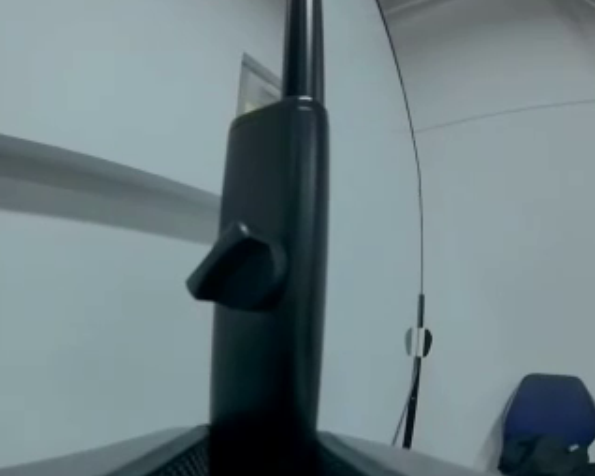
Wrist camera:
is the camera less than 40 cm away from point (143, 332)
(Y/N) N
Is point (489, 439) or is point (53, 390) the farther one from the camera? point (489, 439)
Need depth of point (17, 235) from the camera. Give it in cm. 60.0
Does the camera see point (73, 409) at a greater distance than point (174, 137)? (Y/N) N
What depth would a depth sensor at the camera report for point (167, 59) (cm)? 92.0
